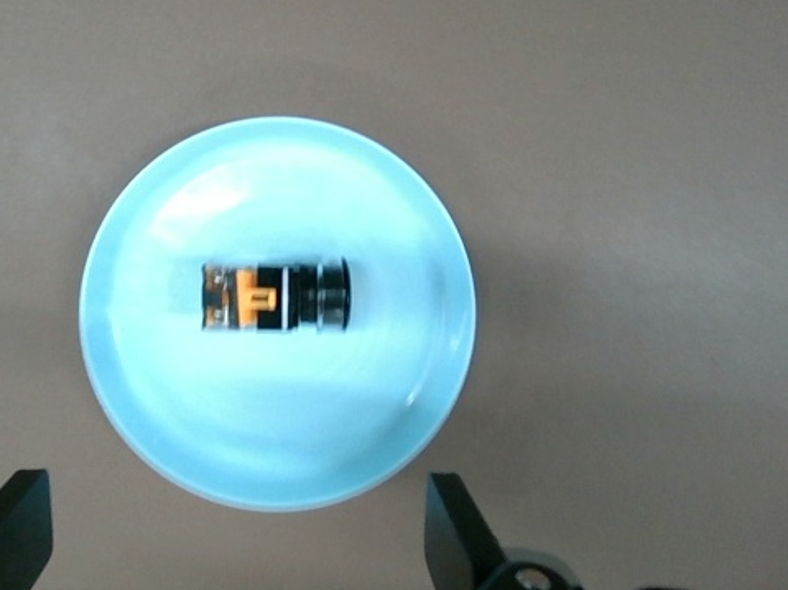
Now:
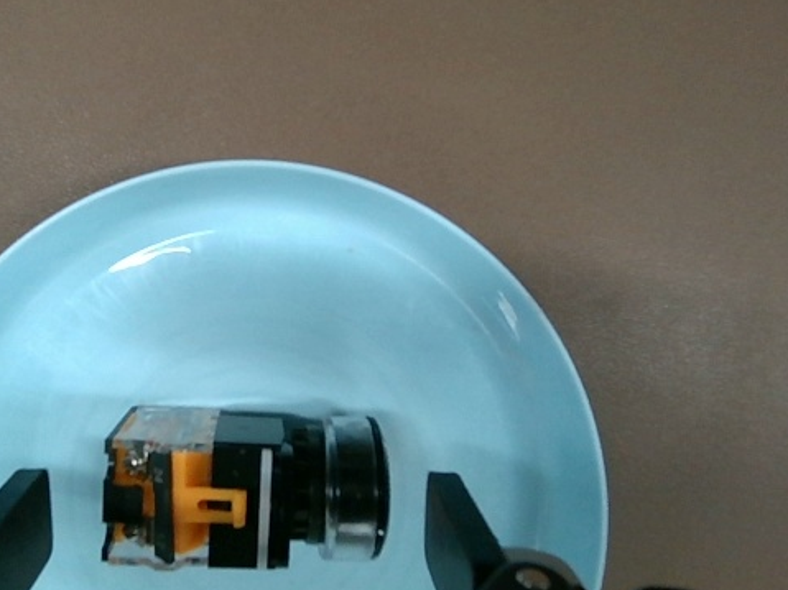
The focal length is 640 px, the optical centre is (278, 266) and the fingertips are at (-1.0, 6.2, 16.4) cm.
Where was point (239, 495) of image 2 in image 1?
[272, 292]
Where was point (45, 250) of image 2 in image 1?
[158, 172]
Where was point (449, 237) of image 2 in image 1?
[386, 157]
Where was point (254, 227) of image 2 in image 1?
[274, 156]
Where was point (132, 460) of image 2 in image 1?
[216, 277]
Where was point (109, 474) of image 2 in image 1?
[204, 284]
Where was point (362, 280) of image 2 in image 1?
[339, 184]
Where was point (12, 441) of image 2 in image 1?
[146, 282]
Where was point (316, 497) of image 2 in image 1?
[312, 297]
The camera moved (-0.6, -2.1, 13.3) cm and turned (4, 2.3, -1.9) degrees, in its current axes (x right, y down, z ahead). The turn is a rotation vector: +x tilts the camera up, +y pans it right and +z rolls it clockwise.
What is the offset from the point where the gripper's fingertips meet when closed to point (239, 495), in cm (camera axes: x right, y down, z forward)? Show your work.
Match in image 1: (272, 292)
Lens distortion: small
Without the rotation = (272, 292) rotated by (-4, -2.3, 1.9) degrees = (245, 336)
Disparity in y = 336 - 495 = -159 px
Pixels from centre = 336 - 266 = 70 px
Depth = (focal length * move down - pixels from centre * move ahead) / disparity = (640 * (-2.1) - 70 * 13.3) / (-159) = (-1344 - 931) / (-159) = -2275 / (-159) = 14.3 cm
Right of the camera = (x - centre x) * depth / focal length = (239 - 278) * 14.3 / 640 = -0.9 cm
Down from the camera = (y - centre y) * depth / focal length = (495 - 266) * 14.3 / 640 = 5.1 cm
Offset = (right, down, depth) - fingertips = (-0.9, 5.1, 14.3) - (-1.0, 6.2, 16.4) = (0.1, -1.1, -2.1) cm
Would the fingertips close on that exact spot? maybe
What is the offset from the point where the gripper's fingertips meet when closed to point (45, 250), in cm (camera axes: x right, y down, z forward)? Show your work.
Match in image 1: (158, 172)
Lens distortion: small
Without the rotation = (158, 172) rotated by (-4, -2.3, 1.9) degrees = (135, 212)
Disparity in x = 135 - 45 = 90 px
Pixels from centre = 135 - 278 = -143 px
Depth = (focal length * move right - pixels from centre * move ahead) / disparity = (640 * (-0.6) - (-143) * 13.3) / 90 = (-384 - (-1901.9)) / 90 = 1517.9 / 90 = 16.9 cm
Right of the camera = (x - centre x) * depth / focal length = (45 - 278) * 16.9 / 640 = -6.2 cm
Down from the camera = (y - centre y) * depth / focal length = (250 - 266) * 16.9 / 640 = -0.4 cm
Offset = (right, down, depth) - fingertips = (-6.2, -0.4, 16.9) - (-1.0, 6.2, 16.4) = (-5.2, -6.6, 0.5) cm
Would the fingertips close on that exact spot? no
